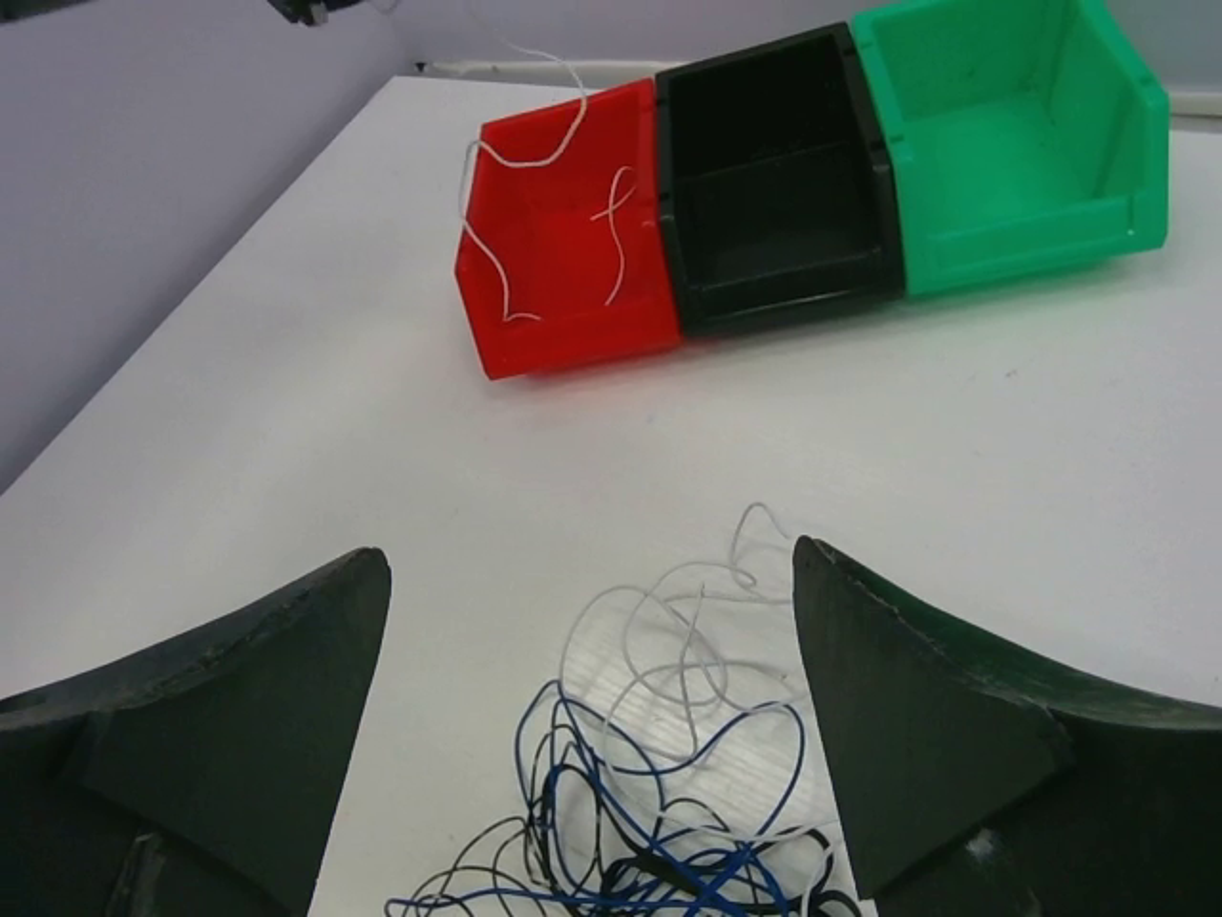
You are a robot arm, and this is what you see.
1. Left or right: which way does the green bin at column 1024, row 115 travel to reach the square black plastic bin at column 774, row 161 in this shot?
Left
2. Would the square black plastic bin at column 774, row 161 be narrow enough for fingers opened to 20 centimeters?
Yes
